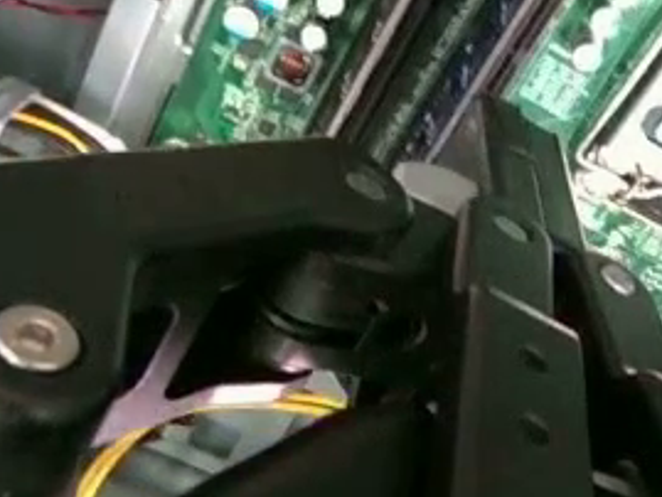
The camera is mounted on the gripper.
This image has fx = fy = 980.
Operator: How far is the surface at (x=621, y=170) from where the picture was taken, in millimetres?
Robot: 229 millimetres
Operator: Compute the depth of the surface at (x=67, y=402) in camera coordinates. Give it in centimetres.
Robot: 7.1 centimetres
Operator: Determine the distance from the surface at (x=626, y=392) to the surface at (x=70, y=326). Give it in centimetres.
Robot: 5.6 centimetres
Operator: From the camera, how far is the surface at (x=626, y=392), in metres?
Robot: 0.099 metres
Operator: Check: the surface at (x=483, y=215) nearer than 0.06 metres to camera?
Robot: No
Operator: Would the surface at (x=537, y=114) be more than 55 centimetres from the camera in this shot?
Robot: No
